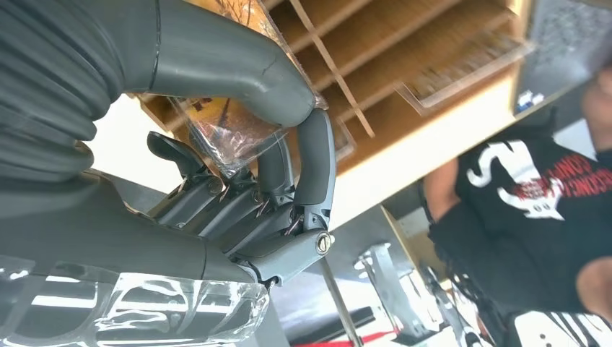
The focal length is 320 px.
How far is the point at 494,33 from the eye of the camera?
7.44 inches

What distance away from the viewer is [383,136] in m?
0.223

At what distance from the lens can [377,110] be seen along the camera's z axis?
230 millimetres

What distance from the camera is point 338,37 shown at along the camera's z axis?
197 mm

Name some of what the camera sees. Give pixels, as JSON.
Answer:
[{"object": "card", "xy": [227, 126]}]
